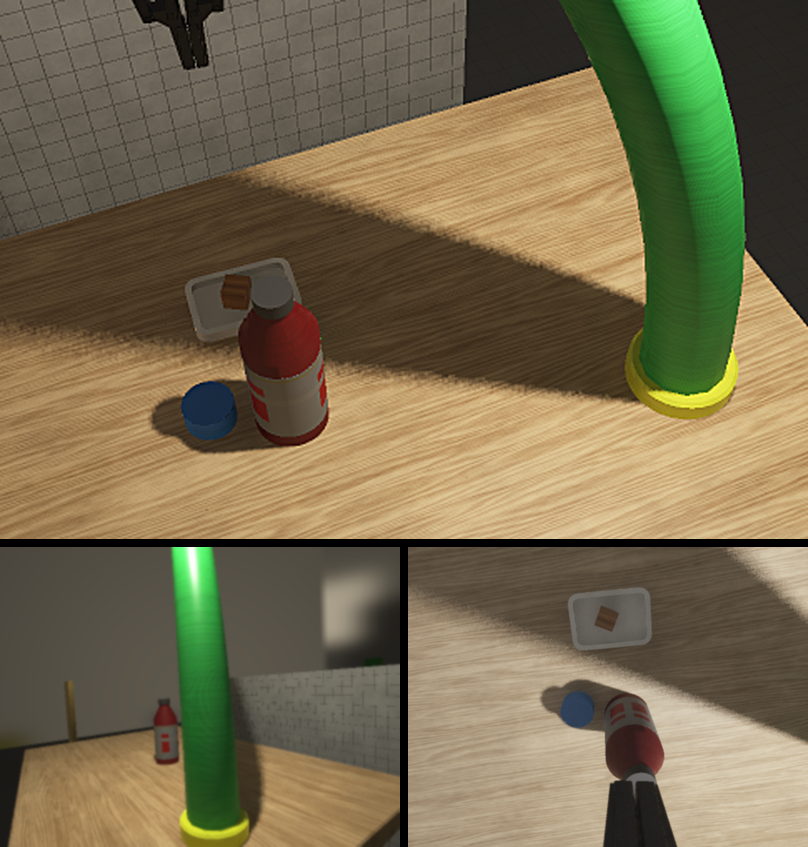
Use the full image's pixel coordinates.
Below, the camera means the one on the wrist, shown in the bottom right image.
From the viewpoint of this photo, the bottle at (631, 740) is 30 cm away.
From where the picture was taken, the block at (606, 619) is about 36 cm away.
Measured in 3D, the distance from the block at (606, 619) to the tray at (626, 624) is 3 cm.
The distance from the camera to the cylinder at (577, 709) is 40 cm.
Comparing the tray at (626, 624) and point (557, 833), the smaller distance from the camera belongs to the tray at (626, 624).
